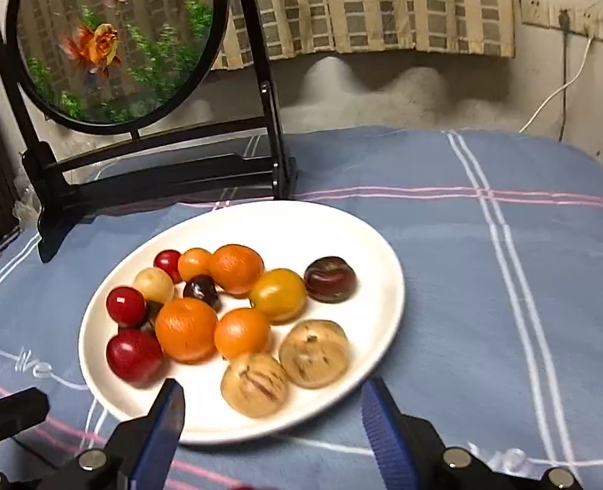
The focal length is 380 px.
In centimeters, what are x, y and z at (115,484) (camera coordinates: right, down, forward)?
(-4.0, 5.1, 6.2)

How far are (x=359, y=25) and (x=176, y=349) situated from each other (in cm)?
84.3

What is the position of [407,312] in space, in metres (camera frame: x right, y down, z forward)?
(0.079, 0.049, 0.268)

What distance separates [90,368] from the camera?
0.226 m

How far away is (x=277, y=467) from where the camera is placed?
188mm

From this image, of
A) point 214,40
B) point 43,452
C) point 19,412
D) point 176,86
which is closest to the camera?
point 19,412

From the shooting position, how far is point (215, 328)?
0.248 meters

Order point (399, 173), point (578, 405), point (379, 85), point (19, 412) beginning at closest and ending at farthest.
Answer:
1. point (19, 412)
2. point (578, 405)
3. point (399, 173)
4. point (379, 85)

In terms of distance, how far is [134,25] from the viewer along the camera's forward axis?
33.5cm

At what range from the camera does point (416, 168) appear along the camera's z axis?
1.428 feet

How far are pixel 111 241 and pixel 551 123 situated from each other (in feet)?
3.551

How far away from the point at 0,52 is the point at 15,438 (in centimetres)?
47.6

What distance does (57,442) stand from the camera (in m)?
0.206

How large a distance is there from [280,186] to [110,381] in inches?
9.96

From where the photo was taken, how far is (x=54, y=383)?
0.253m

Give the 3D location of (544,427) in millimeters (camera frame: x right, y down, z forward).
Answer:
(150, 103, 171)

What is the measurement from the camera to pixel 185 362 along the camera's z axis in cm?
25.6

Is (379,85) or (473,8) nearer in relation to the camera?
(473,8)

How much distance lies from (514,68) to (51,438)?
1.167 meters

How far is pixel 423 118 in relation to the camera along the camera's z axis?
3.207 feet

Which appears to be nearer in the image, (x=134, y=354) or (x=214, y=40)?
(x=134, y=354)

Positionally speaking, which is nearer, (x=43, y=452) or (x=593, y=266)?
(x=43, y=452)

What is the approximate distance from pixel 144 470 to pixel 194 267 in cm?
24.7
